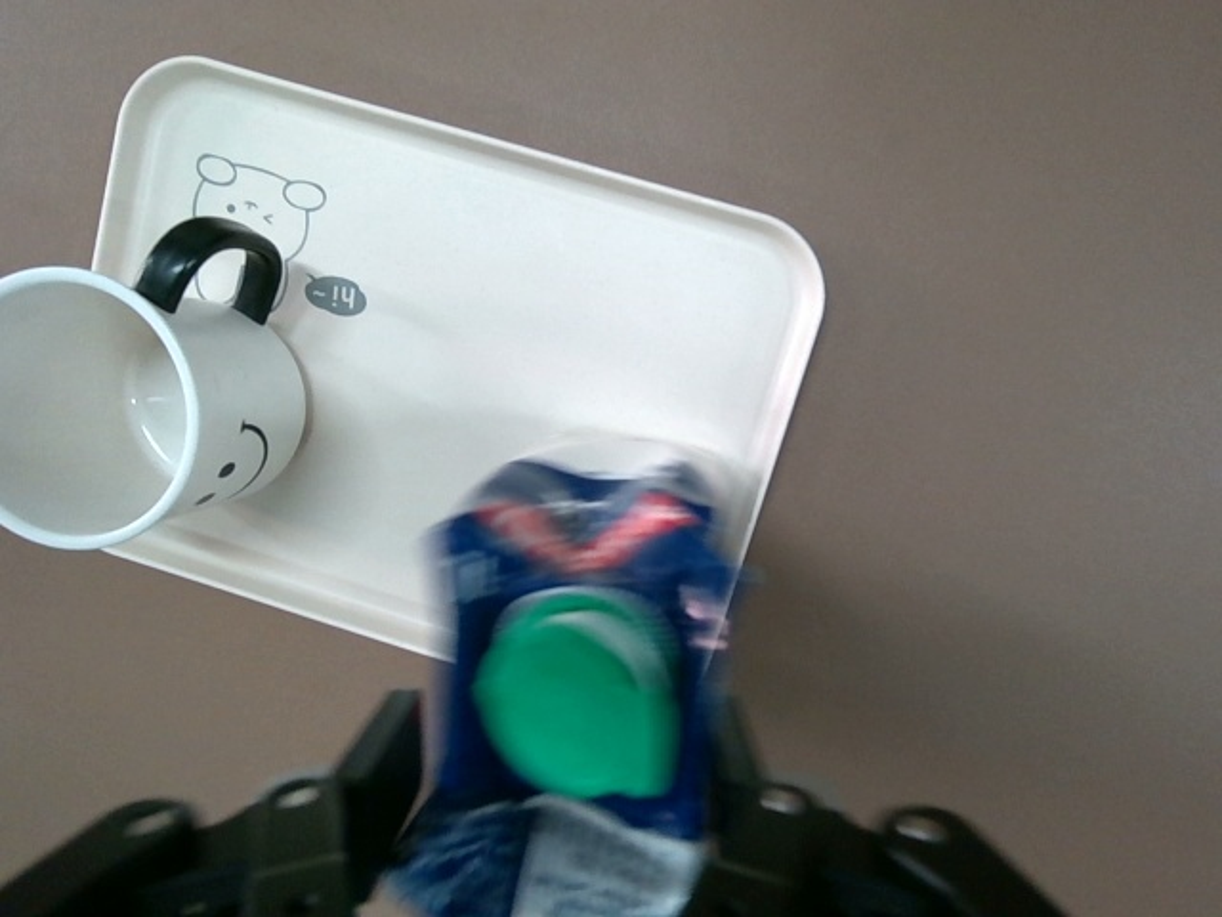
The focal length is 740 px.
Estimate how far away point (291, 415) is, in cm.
31.5
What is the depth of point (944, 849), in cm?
10.0
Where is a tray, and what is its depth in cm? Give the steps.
Pixel: (493, 300)
Opposite edges: (355, 631), (491, 140)
Size in pixels = sqrt((491 - 355)^2 + (631 - 140)^2) = 509 px
Actual size ≈ 22.7 cm
Depth = focal length * actual size / size in pixels = 740 * 22.7 / 509 = 33.0 cm
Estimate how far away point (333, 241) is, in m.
0.321
